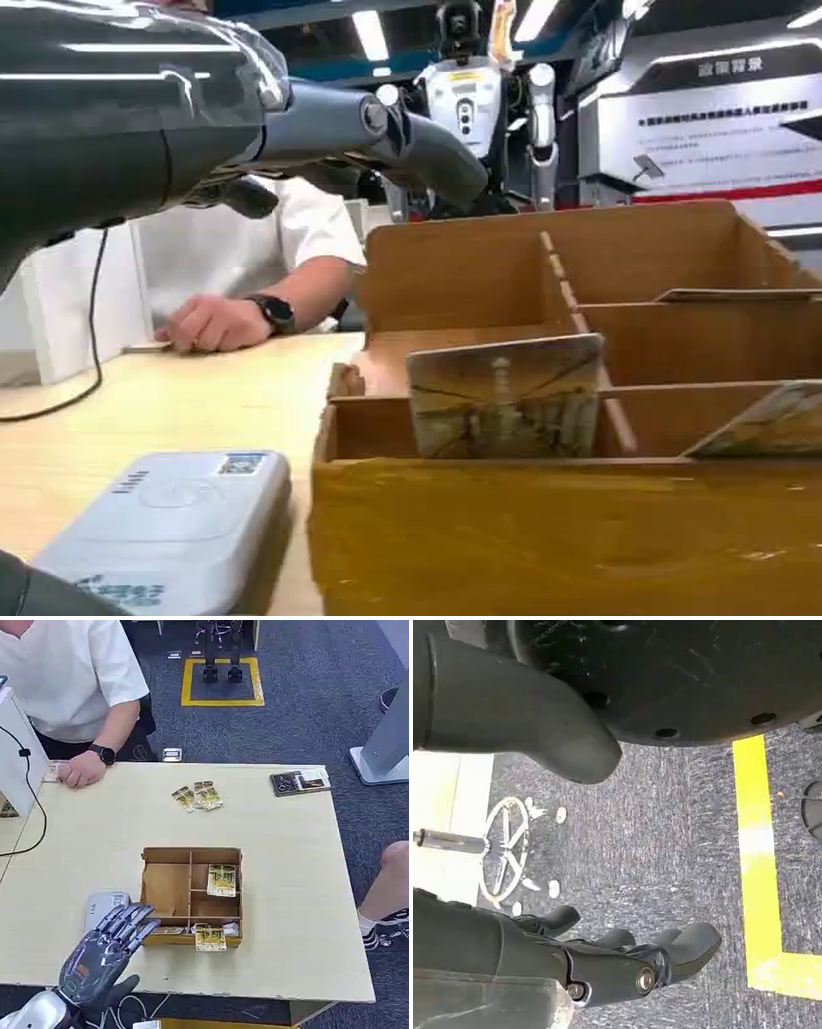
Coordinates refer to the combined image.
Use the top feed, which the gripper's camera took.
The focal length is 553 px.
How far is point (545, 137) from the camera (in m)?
2.014
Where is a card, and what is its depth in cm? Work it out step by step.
Position in the image: (505, 396)
Opposite edges: (410, 403), (599, 394)
Apparent size = √((599 − 410)² + (403 − 394)²) = 189 px
Real size ≈ 5.5 cm
Distance from the camera = focal length × real size ÷ apparent size = 553 × 5.5 ÷ 189 = 16.1 cm
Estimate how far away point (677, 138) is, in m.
6.111
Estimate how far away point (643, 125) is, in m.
6.164
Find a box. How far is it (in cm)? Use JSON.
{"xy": [584, 545], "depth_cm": 16.2}
